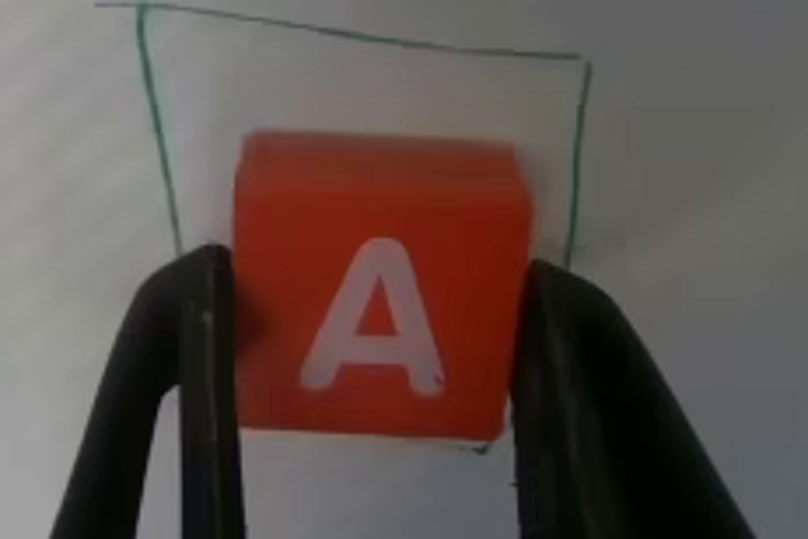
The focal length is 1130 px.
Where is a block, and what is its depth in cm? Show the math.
Pixel: (379, 243)
Opposite edges: (370, 431), (387, 137)
Span in the image = √((387 - 370)² + (431 - 137)²) = 294 px
Real span ≈ 3.1 cm
Depth = focal length × real span / span in the image = 1130 × 3.1 / 294 = 11.9 cm
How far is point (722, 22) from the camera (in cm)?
11.6
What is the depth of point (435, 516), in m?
0.145
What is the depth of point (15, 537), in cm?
15.1
